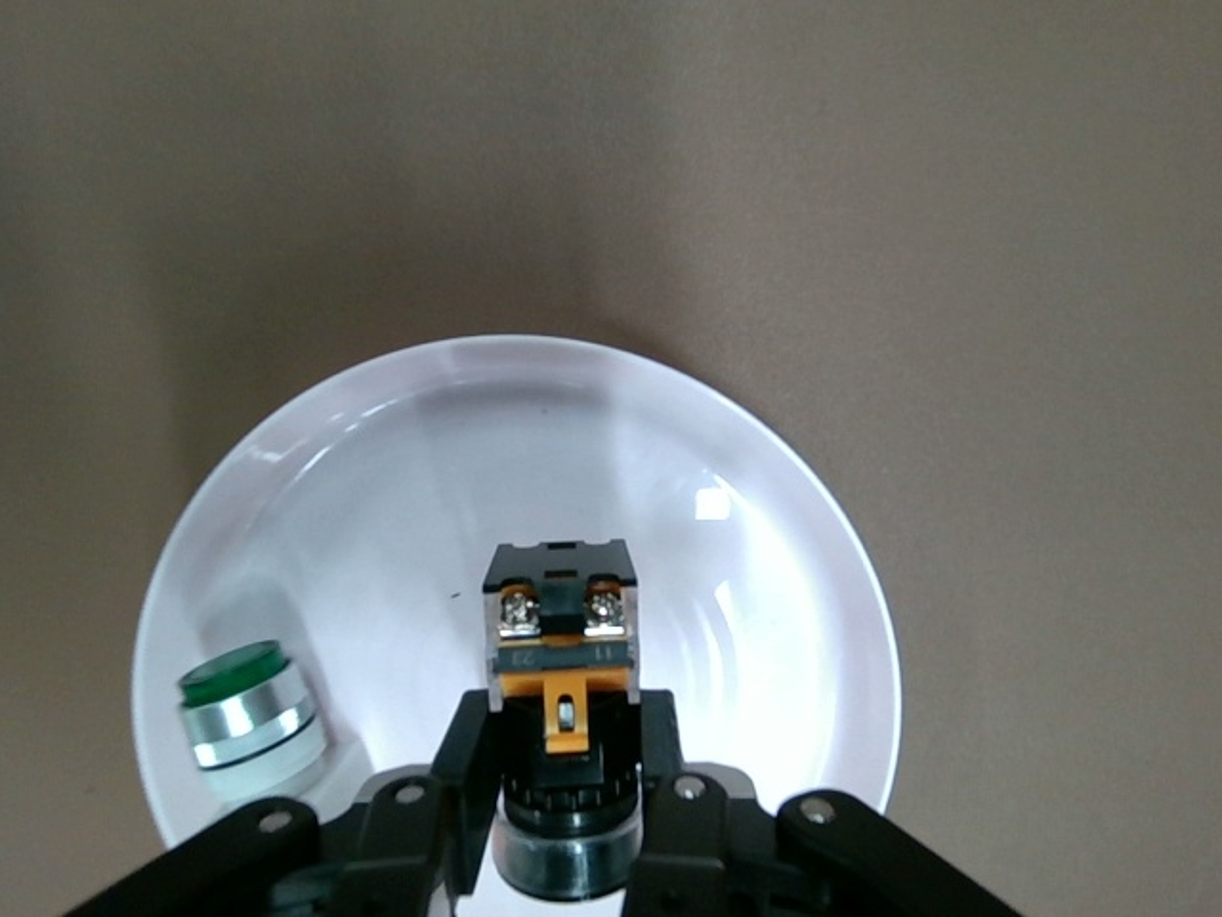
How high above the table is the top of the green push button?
30 mm
